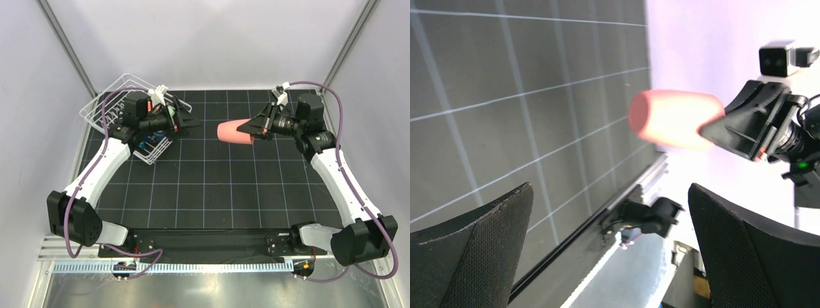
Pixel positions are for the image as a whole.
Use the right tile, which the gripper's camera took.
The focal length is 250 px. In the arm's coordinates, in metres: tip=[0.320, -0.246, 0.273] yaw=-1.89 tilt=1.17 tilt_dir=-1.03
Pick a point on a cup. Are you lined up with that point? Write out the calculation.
Cup: at (672, 118)
Where the gripper would land if it went straight down: (425, 158)
Gap right in the image ≈ 0.160 m
Gap up in the image ≈ 0.045 m
Image right, in the arm's axes = (cos(yaw), sin(yaw)) = (cos(-1.89), sin(-1.89)) = (-0.314, -0.949)
Image up, in the arm's axes = (-sin(yaw), cos(yaw)) = (0.949, -0.314)
Move = gap right * image right + gap up * image up = 0.160 * (-0.314, -0.949) + 0.045 * (0.949, -0.314) = (-0.008, -0.166) m
Target = tip + move = (0.320, -0.246) + (-0.008, -0.166) = (0.312, -0.412) m
Length of the move = sqrt((-0.008)^2 + (-0.166)^2) = 0.166 m
Lined up (within 0.02 m)? 0.166 >= 0.02, so no
